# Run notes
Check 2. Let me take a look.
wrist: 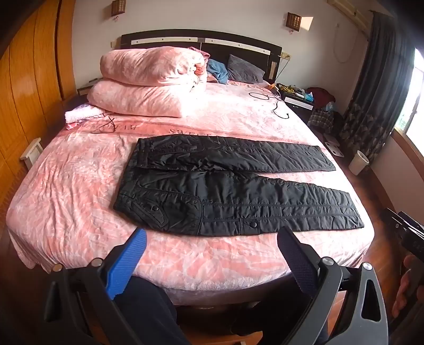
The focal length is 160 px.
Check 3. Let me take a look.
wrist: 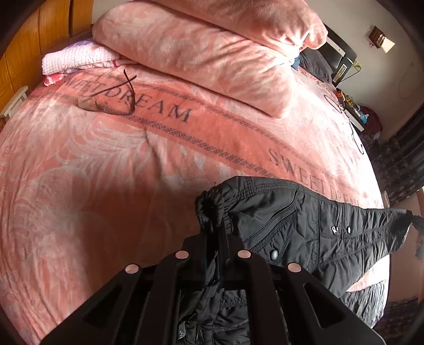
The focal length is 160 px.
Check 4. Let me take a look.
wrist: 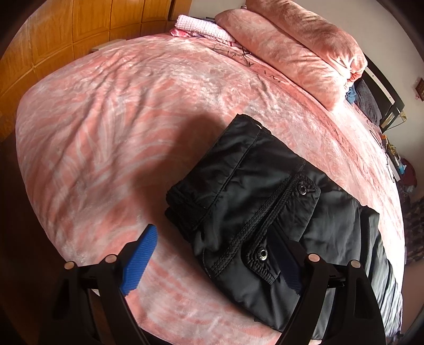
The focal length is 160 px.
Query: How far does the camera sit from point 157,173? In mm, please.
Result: 170 mm.
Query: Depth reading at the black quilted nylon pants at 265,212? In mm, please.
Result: 146 mm.
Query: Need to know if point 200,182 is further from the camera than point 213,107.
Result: Nope.
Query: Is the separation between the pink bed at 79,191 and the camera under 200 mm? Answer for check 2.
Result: Nope.
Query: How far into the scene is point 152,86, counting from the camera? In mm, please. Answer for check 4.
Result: 238 mm.
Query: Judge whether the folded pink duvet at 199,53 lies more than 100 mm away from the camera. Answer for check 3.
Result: Yep.
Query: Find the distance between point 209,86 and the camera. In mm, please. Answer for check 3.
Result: 346 mm.
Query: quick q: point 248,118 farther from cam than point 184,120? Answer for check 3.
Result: Yep.
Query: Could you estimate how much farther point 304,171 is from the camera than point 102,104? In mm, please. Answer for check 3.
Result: 93 mm.
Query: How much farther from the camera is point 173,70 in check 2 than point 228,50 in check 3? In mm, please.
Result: 372 mm.
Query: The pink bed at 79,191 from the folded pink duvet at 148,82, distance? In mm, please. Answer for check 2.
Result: 616 mm.
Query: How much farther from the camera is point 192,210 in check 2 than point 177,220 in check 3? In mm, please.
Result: 215 mm.
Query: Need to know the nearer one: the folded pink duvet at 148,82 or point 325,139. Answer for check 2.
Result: The folded pink duvet at 148,82.
